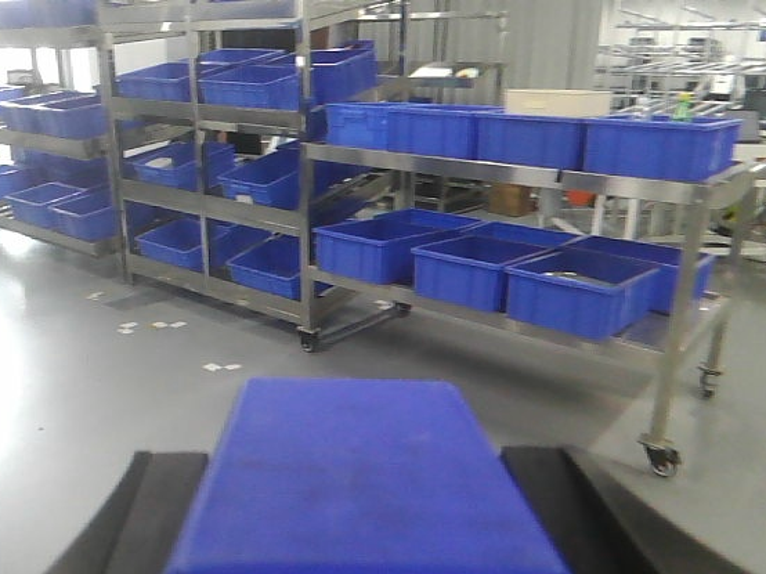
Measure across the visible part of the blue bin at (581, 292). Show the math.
True size ≈ 38.3 cm
Edges: (509, 278), (648, 306)
Size in pixels = sqrt((648 - 509)^2 + (306 - 278)^2) = 142 px
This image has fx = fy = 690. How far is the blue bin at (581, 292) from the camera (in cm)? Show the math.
Depth = focal length * true size / size in pixels = 690 * 38.3 / 142 = 186.1 cm
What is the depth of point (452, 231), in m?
2.441
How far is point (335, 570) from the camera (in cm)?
7.3
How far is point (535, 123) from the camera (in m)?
1.858
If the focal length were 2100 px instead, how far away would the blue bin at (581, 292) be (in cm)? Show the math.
Depth = focal length * true size / size in pixels = 2100 * 38.3 / 142 = 566.4 cm
